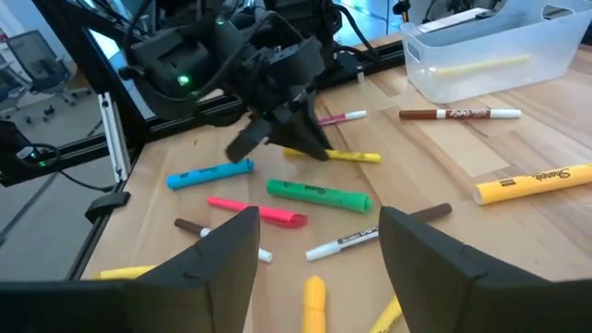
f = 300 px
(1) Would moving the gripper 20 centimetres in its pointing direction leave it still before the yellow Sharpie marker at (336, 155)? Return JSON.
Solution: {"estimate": true}
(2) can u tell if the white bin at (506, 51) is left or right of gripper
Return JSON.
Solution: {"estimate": "right"}
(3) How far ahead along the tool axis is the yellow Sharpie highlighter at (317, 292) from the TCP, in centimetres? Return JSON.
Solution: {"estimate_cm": 8.3}
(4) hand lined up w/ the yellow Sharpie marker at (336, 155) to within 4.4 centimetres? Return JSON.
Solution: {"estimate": false}
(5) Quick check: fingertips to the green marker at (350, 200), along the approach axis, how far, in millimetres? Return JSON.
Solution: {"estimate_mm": 169}
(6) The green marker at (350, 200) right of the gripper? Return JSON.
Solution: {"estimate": true}
